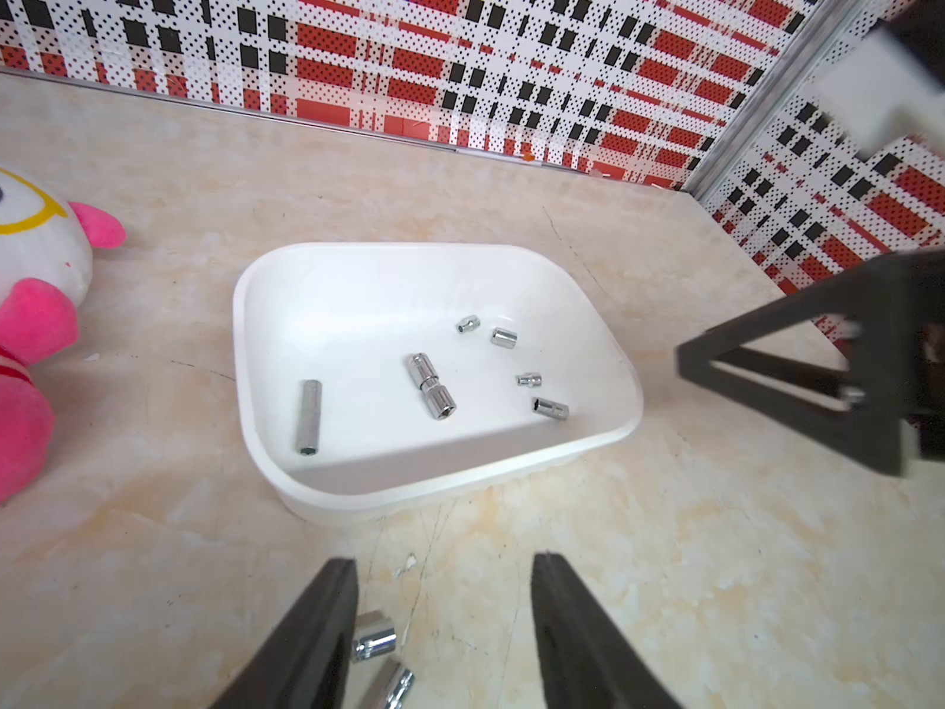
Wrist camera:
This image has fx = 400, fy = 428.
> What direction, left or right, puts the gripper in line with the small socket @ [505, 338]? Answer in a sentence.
I'd say right.
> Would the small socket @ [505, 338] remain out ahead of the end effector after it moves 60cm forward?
No
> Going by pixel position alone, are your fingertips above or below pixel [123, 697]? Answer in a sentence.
The fingertips appear above pixel [123, 697] in the image.
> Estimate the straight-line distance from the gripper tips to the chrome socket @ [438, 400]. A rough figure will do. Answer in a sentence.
The fingertips are 19cm from the chrome socket @ [438, 400].
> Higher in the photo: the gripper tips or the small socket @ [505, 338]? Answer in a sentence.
In the photo, the small socket @ [505, 338] appears higher than the gripper tips.
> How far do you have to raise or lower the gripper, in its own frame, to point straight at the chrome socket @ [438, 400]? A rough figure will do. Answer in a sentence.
The gripper's vertical error to the chrome socket @ [438, 400], expressed in its own frame, is 7cm down.
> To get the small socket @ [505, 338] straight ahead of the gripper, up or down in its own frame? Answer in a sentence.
In the gripper's own frame, the vertical direction toward the small socket @ [505, 338] is down.
